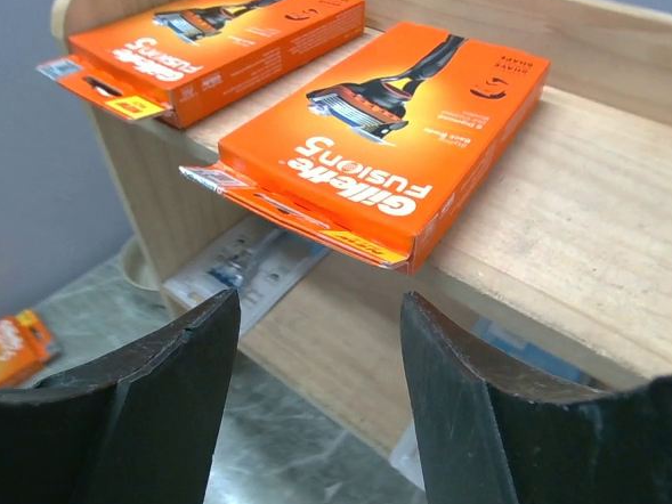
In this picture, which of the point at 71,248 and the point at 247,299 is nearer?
the point at 247,299

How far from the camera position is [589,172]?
8.94 inches

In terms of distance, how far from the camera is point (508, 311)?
0.175 m

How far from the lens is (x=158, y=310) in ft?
2.227

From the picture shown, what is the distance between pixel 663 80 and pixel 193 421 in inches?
11.55

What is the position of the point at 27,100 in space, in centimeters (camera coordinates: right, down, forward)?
(-39.1, -19.2, 55.7)

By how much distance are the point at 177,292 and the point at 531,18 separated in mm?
367

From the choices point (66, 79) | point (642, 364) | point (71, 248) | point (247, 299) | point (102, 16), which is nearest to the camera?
point (642, 364)

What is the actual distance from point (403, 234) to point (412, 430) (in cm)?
24.1

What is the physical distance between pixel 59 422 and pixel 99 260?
0.797m

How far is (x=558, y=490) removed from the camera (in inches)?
1.98

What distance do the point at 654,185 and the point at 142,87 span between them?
27.1cm

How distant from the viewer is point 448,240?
7.64 inches

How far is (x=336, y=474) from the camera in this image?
1.737 feet

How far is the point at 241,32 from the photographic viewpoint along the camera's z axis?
27.9 centimetres

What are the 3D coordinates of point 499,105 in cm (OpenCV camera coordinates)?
(8.2, -7.4, 22.5)

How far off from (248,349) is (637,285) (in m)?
0.305

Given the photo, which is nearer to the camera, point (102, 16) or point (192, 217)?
point (102, 16)

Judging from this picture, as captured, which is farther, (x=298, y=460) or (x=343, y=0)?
(x=298, y=460)

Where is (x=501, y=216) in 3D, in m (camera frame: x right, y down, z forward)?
(0.076, -0.016, 0.205)

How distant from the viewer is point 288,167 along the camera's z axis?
0.624ft

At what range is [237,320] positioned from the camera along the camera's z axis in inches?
5.76

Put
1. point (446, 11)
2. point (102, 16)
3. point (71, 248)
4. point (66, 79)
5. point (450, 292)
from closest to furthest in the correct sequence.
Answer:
point (450, 292) → point (66, 79) → point (102, 16) → point (446, 11) → point (71, 248)
